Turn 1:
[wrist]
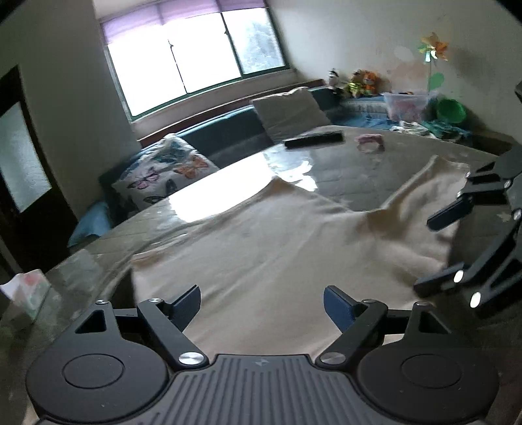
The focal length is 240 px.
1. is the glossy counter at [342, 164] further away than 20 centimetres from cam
yes
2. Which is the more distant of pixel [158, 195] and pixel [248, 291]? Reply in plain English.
From the camera's viewpoint, the farther of pixel [158, 195] and pixel [248, 291] is pixel [158, 195].
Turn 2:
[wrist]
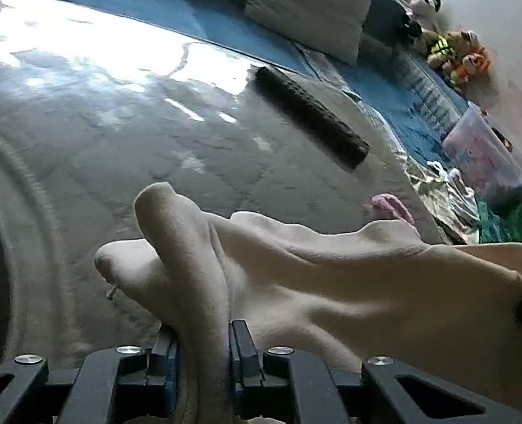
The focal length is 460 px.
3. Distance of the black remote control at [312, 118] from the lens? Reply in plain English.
Looking through the camera, the black remote control at [312, 118] is about 52.6 centimetres away.
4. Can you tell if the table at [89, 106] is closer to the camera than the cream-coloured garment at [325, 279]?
no
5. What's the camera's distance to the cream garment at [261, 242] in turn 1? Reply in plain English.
The range from the camera to the cream garment at [261, 242] in turn 1 is 29.1 centimetres.
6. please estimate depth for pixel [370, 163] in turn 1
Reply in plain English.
The camera sees pixel [370, 163] in turn 1 at a depth of 39.7 centimetres.
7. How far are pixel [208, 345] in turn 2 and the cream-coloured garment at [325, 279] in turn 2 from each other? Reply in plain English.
Measured point to point, pixel [208, 345] in turn 2 and the cream-coloured garment at [325, 279] in turn 2 are 6.9 centimetres apart.
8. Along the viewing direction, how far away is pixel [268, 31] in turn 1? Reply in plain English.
Pixel [268, 31] in turn 1 sits 233.1 centimetres from the camera.
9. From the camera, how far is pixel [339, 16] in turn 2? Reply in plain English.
The camera is separated from pixel [339, 16] in turn 2 by 184.3 centimetres.
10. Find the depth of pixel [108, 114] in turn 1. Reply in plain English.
Relative to the camera, pixel [108, 114] in turn 1 sits at a depth of 143.9 centimetres.
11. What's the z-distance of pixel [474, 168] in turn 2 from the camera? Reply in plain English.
The distance from the camera to pixel [474, 168] in turn 2 is 170.6 centimetres.
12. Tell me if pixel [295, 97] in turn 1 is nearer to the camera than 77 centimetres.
no
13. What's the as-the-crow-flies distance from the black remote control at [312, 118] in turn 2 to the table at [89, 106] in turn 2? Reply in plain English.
The estimated distance from the table at [89, 106] in turn 2 to the black remote control at [312, 118] in turn 2 is 27.3 centimetres.
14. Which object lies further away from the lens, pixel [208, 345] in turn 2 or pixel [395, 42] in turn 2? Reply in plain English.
Comparing pixel [395, 42] in turn 2 and pixel [208, 345] in turn 2, the more distant object is pixel [395, 42] in turn 2.
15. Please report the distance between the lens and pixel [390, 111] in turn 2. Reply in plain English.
As far as I can tell, pixel [390, 111] in turn 2 is 180.6 centimetres from the camera.
